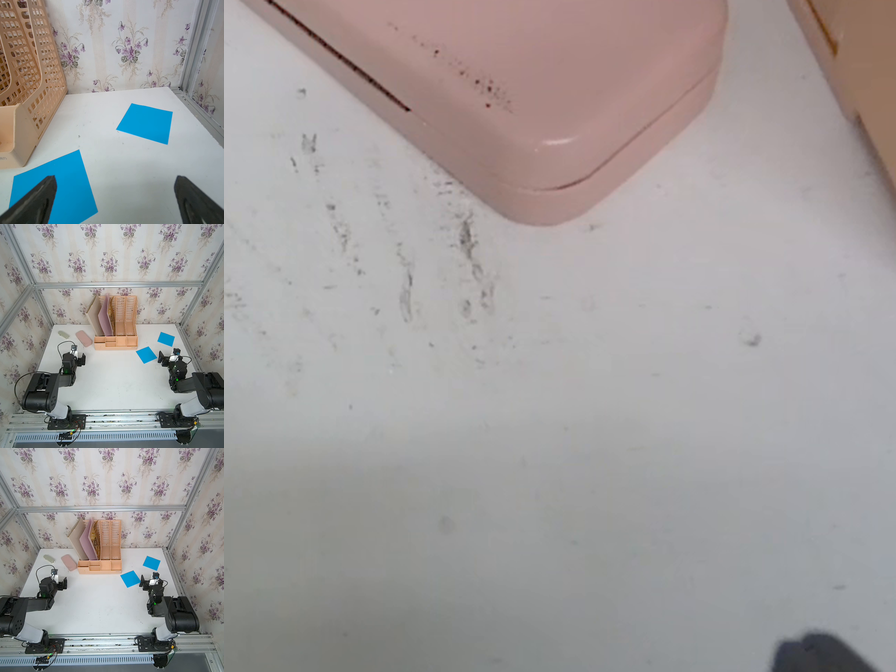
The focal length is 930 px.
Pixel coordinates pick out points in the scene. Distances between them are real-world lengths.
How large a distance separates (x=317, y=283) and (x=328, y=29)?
0.062m

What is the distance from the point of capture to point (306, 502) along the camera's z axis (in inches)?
7.34

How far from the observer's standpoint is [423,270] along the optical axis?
0.698ft

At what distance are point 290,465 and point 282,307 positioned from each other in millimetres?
36

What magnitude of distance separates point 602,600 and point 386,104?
0.114 meters

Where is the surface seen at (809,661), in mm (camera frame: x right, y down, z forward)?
(21, 27, 102)

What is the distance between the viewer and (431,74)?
0.205m

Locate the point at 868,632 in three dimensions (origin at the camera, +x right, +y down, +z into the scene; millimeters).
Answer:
(48, 44, 185)

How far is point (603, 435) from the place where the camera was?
0.647 ft

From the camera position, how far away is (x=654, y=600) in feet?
0.603

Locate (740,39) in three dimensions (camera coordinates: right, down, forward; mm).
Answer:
(45, -73, 250)

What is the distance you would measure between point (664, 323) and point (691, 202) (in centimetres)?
3.1

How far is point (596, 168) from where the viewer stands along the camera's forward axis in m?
0.207

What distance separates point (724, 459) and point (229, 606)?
0.097m

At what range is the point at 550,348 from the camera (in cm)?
20.6

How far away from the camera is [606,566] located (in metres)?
0.186

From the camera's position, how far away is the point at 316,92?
0.778 ft

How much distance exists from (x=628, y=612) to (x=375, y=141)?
0.116m
